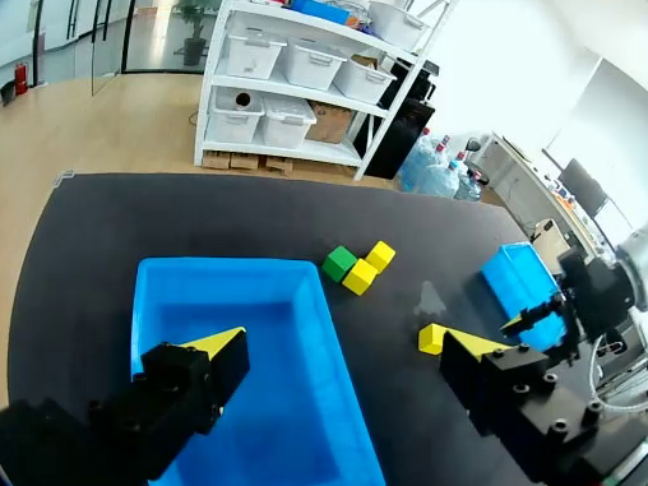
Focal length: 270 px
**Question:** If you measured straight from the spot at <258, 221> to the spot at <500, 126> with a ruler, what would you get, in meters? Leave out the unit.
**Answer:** 3.20

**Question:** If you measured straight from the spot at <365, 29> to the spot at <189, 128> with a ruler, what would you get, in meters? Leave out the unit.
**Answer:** 1.34

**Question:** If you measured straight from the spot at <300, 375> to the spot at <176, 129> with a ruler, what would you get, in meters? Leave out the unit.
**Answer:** 1.91

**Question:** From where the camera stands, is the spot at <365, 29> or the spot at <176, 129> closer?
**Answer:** spot at <365, 29>

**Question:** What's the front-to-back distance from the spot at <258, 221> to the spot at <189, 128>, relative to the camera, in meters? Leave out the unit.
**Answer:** 1.27

